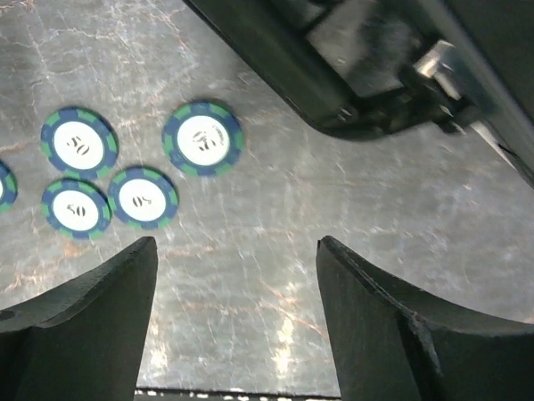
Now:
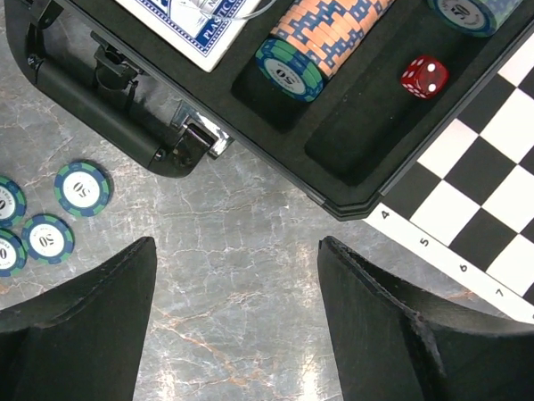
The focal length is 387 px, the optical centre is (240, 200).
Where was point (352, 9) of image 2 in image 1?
out of view
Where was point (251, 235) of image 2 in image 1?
[410, 216]
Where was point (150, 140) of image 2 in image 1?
[332, 86]
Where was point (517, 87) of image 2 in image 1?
out of view
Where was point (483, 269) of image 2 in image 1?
out of view
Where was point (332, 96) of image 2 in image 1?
out of view
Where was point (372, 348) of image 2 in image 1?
on the gripper
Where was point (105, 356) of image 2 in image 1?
on the gripper
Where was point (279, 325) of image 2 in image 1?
hidden
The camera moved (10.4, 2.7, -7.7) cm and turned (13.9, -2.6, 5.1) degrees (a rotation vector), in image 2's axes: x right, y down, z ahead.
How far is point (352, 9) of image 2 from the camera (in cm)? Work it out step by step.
Same point in image 1: out of view, so can't triangulate
Depth ≈ 18.1 cm
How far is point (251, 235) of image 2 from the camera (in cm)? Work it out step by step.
Same point in image 1: (410, 216)
Lens distortion: small
Corrected for the turn = (410, 216) rotated by (-13.9, 2.6, -5.1) degrees = (443, 297)
Disparity in x = 443 - 251 = 192 px
Pixels from centre = 443 - 240 = 203 px
Depth = (focal length × move right - pixels from centre × move ahead) / disparity = (387 × 10.4 - 203 × (-7.7)) / 192 = (4024.8 - (-1563.1)) / 192 = 5587.9 / 192 = 29.1 cm
